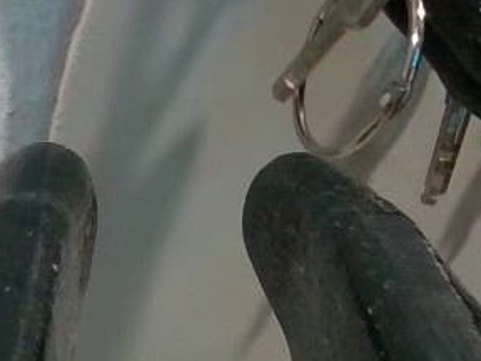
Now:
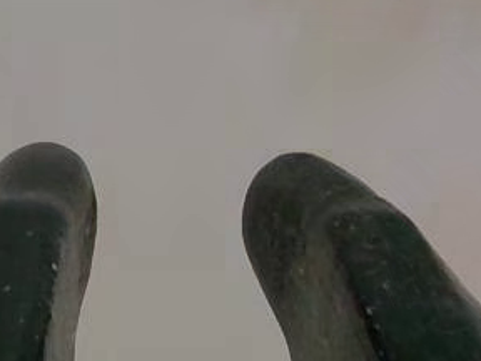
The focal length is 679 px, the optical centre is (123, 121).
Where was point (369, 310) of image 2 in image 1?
on the gripper
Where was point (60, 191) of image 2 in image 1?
on the gripper
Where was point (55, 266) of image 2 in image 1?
on the gripper
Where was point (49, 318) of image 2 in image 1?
on the gripper
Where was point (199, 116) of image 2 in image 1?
out of view
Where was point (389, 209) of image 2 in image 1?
on the gripper
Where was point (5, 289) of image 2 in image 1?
on the gripper
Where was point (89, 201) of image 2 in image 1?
on the gripper
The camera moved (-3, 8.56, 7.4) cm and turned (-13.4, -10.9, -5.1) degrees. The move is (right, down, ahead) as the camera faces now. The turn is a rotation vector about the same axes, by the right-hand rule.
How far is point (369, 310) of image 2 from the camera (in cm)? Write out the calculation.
In image 1: it moves with the camera, so can't triangulate
Estimated depth ≈ 6.4 cm
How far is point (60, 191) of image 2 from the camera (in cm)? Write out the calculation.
In image 1: it moves with the camera, so can't triangulate
Estimated depth ≈ 8.4 cm
